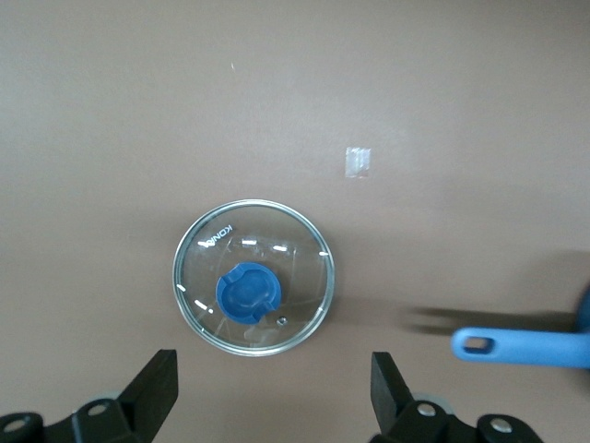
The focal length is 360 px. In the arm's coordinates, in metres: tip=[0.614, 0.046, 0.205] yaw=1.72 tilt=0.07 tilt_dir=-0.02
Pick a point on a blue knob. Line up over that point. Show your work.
Blue knob: pixel (249, 291)
Where the gripper would land: (290, 252)
Offset right in the image: about -0.037 m
Offset up in the image: about -0.025 m
Image right, in the arm's axes = (cos(yaw), sin(yaw)) = (cos(1.72), sin(1.72)) = (-0.149, 0.989)
Image up, in the arm's axes = (-sin(yaw), cos(yaw)) = (-0.989, -0.149)
Move = offset right * image right + offset up * image up = -0.037 * (-0.149, 0.989) + (-0.025) * (-0.989, -0.149) = (0.030, -0.033) m
New position = tip + move = (0.614, 0.046) + (0.030, -0.033) = (0.644, 0.013) m
Length of the move = sqrt(0.030^2 + (-0.033)^2) = 0.045 m
Lined up before moving (within 0.02 m)? 0.045 >= 0.02, so no
